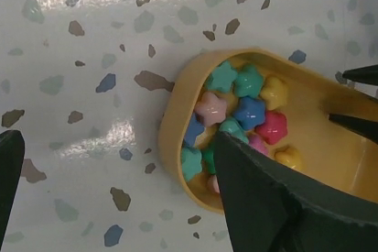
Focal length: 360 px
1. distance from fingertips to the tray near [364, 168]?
Roughly 0.245 m
